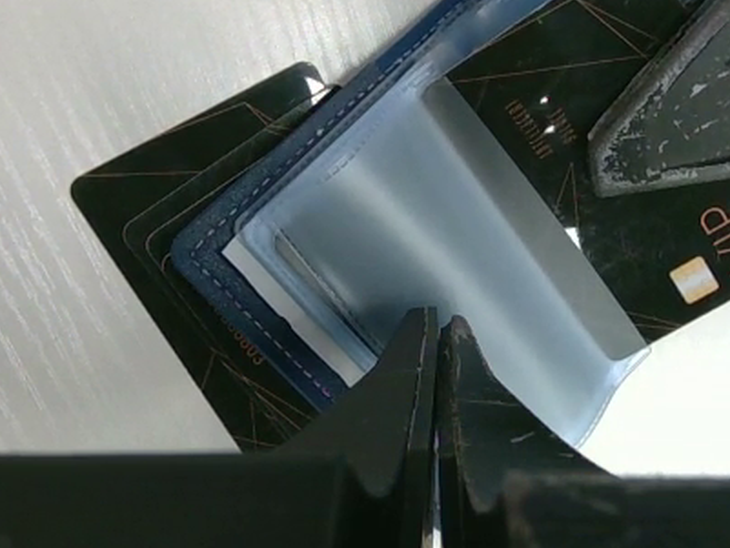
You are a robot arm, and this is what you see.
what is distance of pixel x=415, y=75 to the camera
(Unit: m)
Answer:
0.151 m
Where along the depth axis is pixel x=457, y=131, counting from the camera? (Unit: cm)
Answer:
15.1 cm
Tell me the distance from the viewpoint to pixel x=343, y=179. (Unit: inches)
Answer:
5.8 in
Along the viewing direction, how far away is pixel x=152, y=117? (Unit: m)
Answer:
0.137 m
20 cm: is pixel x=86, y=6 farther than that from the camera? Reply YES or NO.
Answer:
NO
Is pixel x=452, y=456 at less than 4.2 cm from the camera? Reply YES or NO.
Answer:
NO
